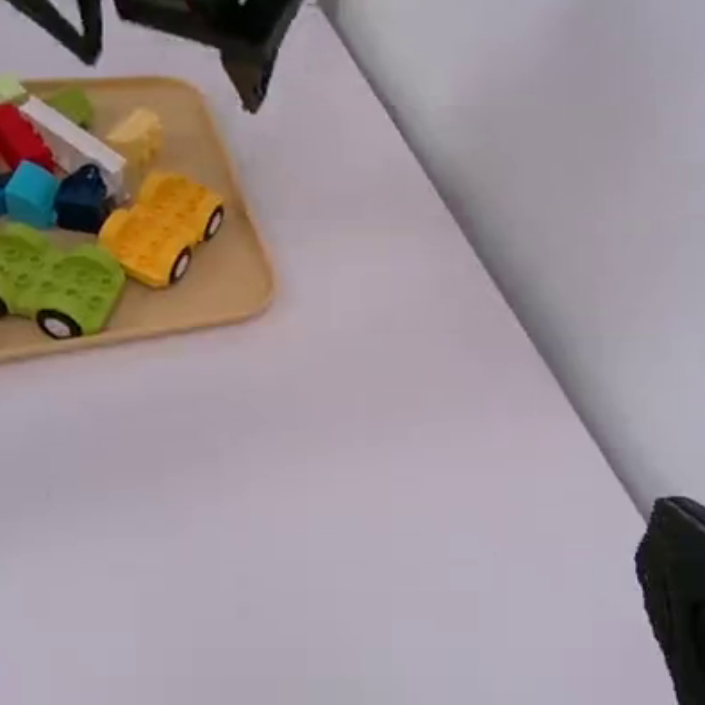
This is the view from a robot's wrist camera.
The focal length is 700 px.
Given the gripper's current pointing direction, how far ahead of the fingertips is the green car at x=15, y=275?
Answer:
32.5 centimeters.
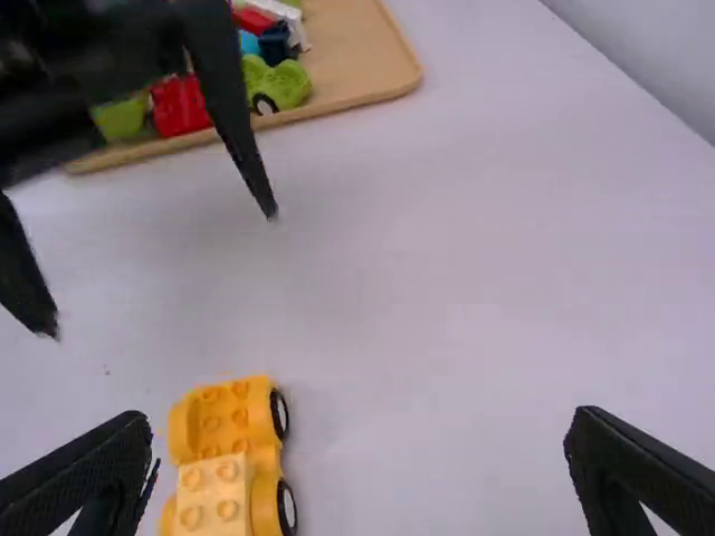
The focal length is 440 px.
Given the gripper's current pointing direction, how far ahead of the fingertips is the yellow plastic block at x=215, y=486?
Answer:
6.5 centimeters.
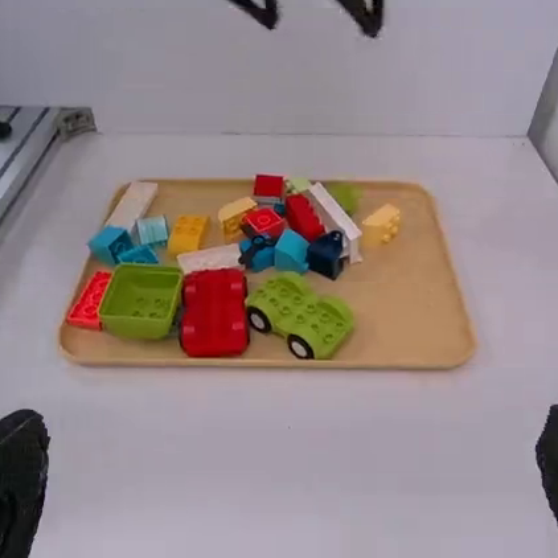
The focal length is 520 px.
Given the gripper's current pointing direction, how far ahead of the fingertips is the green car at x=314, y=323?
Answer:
31.9 centimeters.
